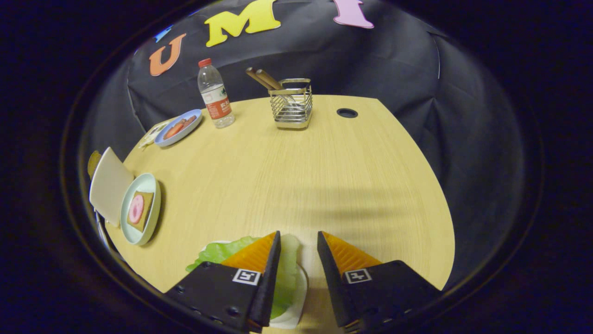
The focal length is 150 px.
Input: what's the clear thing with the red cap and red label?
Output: a plastic drink bottle
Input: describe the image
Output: A fisheye view past two orange-tipped gripper fingers shows a light wood table with plates of food, some leafy greens, a bottle and a small wire basket, with colorful letters on a dark cloth behind.
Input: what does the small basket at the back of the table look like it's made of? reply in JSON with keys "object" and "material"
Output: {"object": "basket", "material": "metal wire"}
Input: camera to the pale wooden tabletop at pixel (x=324, y=177) distance pls
Measure in centimetres. No need to be exact.
Output: It's roughly 22 cm from the lens.
Input: So how far away from us is pixel (x=292, y=171) in this picture? Measure in centimetres. No need to be exact.
Output: I'd say 23 cm.
